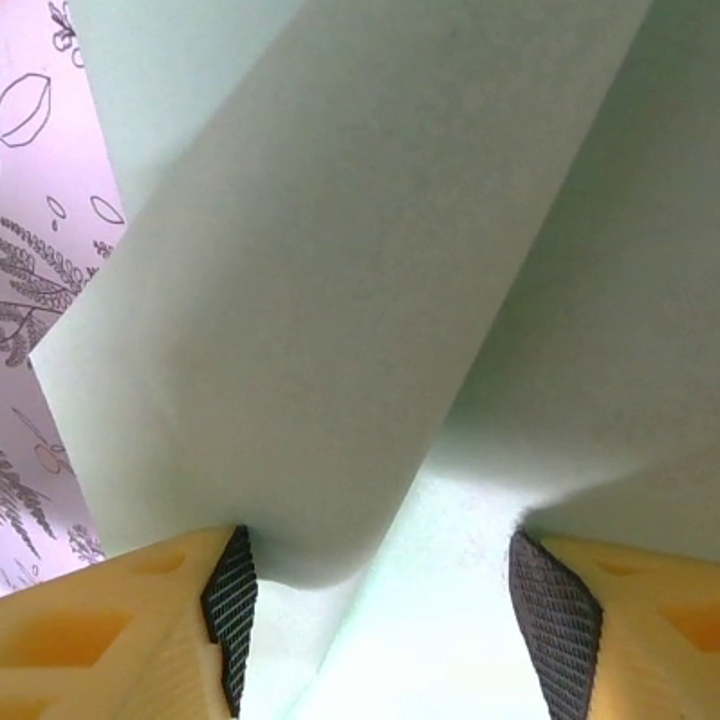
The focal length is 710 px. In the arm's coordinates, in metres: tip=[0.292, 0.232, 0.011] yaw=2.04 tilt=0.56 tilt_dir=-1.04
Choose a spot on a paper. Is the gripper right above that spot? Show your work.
Paper: at (257, 369)
Spot straight below the gripper: (425, 524)
Error right in the image ≈ -0.018 m
Error up in the image ≈ 0.026 m
Image right, in the arm's axes = (cos(yaw), sin(yaw)) = (cos(2.04), sin(2.04)) = (-0.452, 0.892)
Image up, in the arm's axes = (-sin(yaw), cos(yaw)) = (-0.892, -0.452)
Move = error right × image right + error up × image up = -0.018 × (-0.452, 0.892) + 0.026 × (-0.892, -0.452) = (-0.015, -0.028) m
Goal = tip + move = (0.292, 0.232) + (-0.015, -0.028) = (0.277, 0.204) m
Length of the move = √((-0.015)² + (-0.028)²) = 0.032 m
Lined up (within 0.02 m)? 0.032 ≥ 0.02, so no
